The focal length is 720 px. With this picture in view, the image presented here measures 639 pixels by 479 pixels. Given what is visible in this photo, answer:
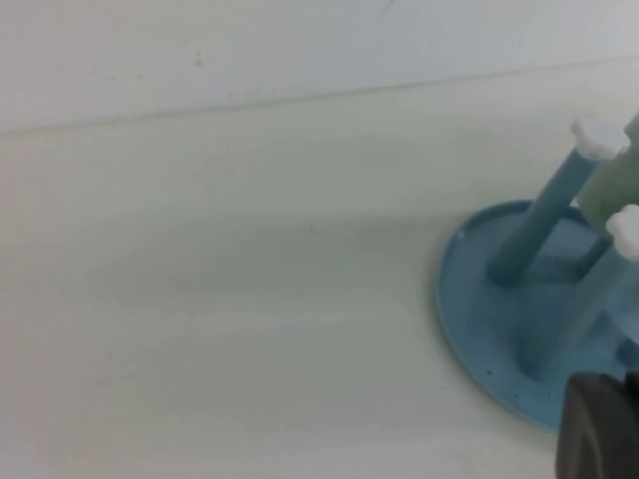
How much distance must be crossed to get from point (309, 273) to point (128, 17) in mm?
220

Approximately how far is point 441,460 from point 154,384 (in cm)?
18.0

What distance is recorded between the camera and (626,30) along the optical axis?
0.675 metres

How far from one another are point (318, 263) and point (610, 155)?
0.712 feet

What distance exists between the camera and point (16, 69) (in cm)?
51.4

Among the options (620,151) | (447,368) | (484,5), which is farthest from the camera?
(484,5)

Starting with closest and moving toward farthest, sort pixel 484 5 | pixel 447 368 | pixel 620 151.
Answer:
pixel 620 151 < pixel 447 368 < pixel 484 5

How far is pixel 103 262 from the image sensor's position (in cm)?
50.3

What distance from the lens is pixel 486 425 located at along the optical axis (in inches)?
17.62

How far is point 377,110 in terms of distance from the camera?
0.647m

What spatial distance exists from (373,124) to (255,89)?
10.9 cm

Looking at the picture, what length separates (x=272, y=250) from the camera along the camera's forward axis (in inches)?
20.74

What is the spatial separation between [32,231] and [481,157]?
0.363m

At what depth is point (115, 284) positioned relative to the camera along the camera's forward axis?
19.41 inches

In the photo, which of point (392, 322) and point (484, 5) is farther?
point (484, 5)

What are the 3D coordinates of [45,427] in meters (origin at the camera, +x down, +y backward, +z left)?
(0.108, -0.421, 0.157)

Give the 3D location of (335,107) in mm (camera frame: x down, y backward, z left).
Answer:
(-118, -643, -14)

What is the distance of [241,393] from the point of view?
447 mm

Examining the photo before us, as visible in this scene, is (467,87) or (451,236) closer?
(451,236)

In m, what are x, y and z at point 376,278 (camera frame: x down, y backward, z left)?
(0.028, -0.520, -0.041)

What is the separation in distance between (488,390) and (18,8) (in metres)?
0.393

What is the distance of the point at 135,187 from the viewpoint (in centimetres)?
55.2

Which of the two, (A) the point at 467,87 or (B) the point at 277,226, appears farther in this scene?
(A) the point at 467,87
